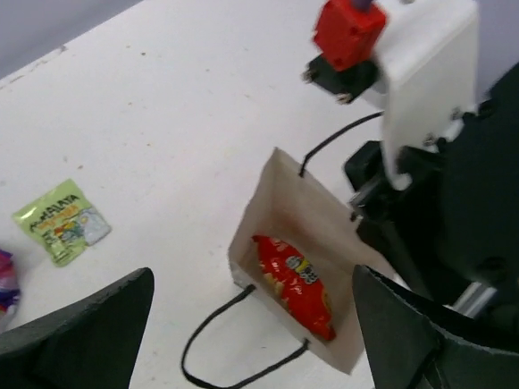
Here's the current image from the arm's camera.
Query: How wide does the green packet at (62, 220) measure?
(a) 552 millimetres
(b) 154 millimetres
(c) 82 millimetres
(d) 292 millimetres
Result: (c)
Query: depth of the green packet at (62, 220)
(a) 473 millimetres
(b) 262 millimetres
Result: (a)
